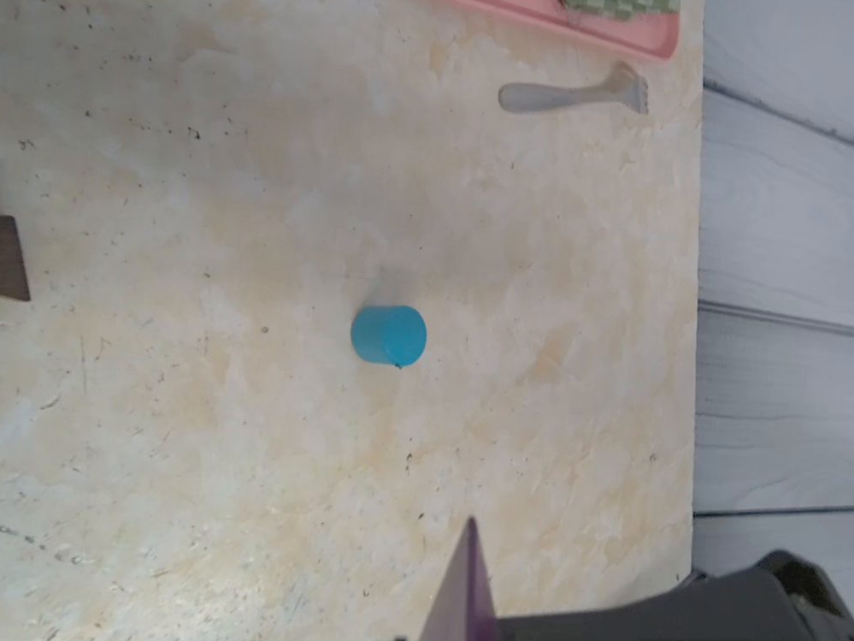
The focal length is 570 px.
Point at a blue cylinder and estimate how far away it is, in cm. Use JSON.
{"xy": [386, 333], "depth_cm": 28.6}
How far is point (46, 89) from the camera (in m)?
0.210
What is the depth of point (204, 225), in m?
0.253
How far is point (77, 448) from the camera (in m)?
0.225
